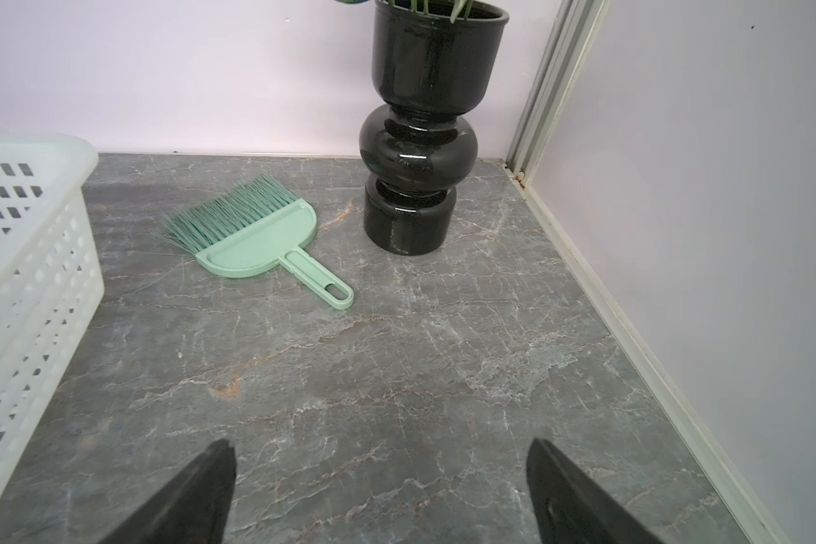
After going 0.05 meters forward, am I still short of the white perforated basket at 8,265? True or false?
true
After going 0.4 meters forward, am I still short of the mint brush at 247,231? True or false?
false
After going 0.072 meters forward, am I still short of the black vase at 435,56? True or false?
true
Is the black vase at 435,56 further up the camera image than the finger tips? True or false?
true
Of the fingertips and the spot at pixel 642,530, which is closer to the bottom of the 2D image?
the spot at pixel 642,530
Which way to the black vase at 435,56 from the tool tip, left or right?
right
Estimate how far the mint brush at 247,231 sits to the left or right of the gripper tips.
0.129 meters left
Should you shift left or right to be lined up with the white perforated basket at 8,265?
left
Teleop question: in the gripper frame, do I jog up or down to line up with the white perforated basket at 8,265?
up
